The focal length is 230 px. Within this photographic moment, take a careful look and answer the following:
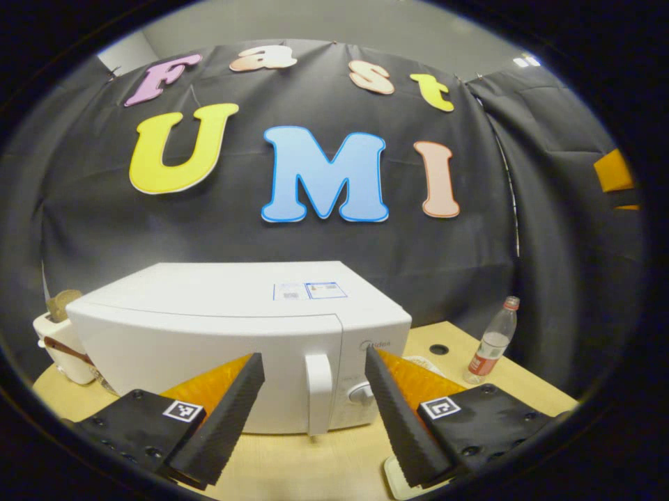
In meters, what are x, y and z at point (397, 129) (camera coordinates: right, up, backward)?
(0.225, 0.467, -0.633)

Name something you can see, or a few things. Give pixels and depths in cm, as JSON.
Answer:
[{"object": "microwave", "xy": [228, 334], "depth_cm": 16.8}, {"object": "bottle", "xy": [491, 342], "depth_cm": 32.2}]

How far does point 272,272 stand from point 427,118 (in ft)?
2.763

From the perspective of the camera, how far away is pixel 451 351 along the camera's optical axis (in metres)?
0.497

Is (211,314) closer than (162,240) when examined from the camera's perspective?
Yes

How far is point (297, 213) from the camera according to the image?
1.873 ft

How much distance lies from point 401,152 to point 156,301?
750 millimetres

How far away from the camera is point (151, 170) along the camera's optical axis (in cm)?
42.5

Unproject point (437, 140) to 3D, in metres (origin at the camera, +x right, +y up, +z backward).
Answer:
(0.399, 0.466, -0.675)

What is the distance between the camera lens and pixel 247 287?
0.917 feet

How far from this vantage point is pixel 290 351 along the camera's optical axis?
0.604ft

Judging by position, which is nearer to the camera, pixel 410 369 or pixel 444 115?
pixel 410 369

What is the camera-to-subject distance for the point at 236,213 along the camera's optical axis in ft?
1.740

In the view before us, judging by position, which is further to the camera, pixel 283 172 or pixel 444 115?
pixel 444 115

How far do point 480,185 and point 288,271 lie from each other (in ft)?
2.740

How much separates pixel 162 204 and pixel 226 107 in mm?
382

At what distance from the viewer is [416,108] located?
657mm

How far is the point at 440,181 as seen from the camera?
0.678m
